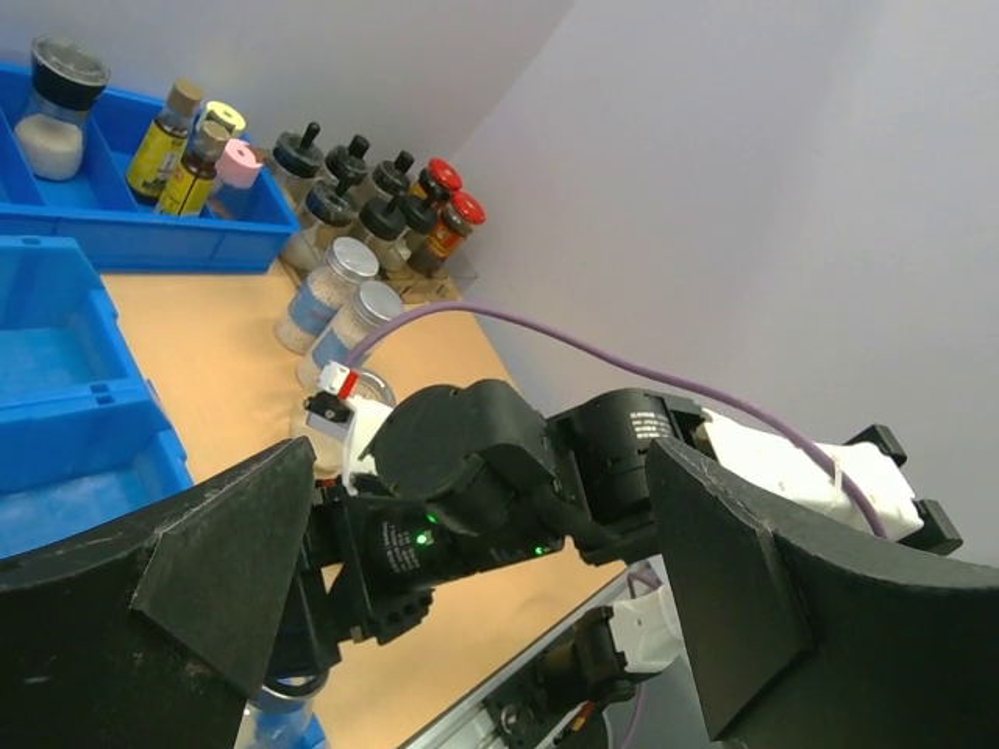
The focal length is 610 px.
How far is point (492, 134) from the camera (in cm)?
100.1
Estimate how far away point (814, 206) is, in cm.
73.2
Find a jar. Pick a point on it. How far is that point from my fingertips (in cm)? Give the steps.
Where the fingertips would meet: at (479, 449), depth ≈ 14.9 cm
Jar: at (323, 292), depth ≈ 66.2 cm
Forward = object depth − fingertip depth = 66.2 − 14.9 = 51.3 cm
Right of the fingertips ≈ -18.9 cm
Down from the fingertips ≈ -11.5 cm
Straight-line distance = √(forward² + right² + down²) = √(51.3² + (-18.9)² + (-11.5)²) = 55.9 cm
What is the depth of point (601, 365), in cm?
92.3
